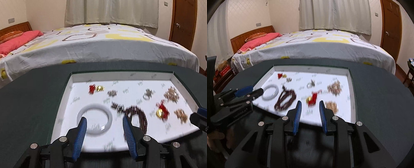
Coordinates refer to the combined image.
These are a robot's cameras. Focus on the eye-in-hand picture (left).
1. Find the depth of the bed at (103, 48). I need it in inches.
Close to 18.6 in.
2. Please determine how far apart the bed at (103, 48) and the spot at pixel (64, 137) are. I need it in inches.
Roughly 17.8 in in a straight line.
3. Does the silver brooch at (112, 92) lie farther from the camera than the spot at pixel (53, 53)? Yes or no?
no
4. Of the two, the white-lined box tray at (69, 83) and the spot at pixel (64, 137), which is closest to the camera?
The spot at pixel (64, 137) is nearer the lens.
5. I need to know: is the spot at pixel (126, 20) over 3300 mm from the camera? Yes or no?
no
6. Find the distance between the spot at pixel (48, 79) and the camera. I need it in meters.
Maybe 0.346 m.
